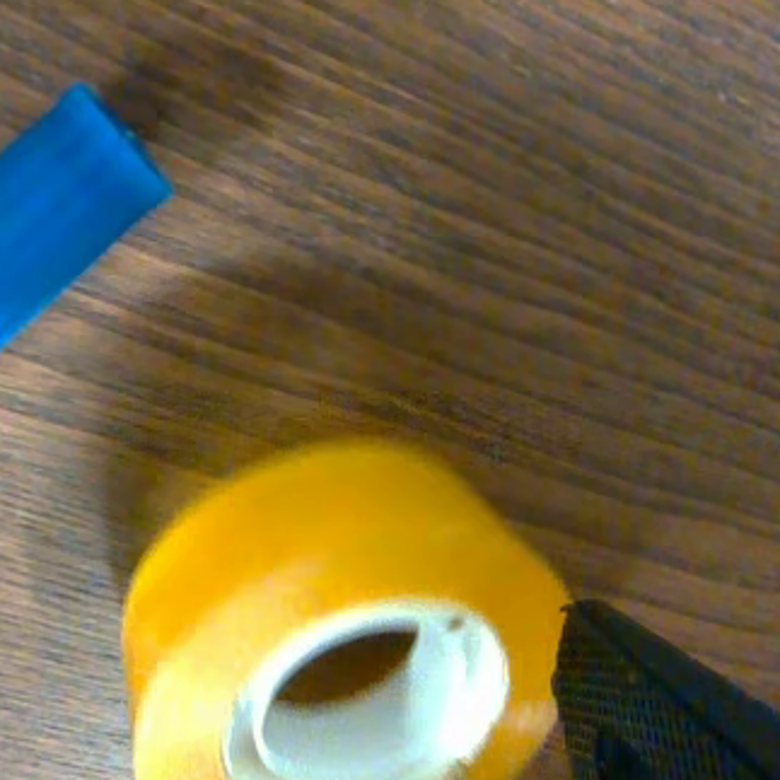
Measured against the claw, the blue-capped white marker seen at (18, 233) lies left.
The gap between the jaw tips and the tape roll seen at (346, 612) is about 11 mm.
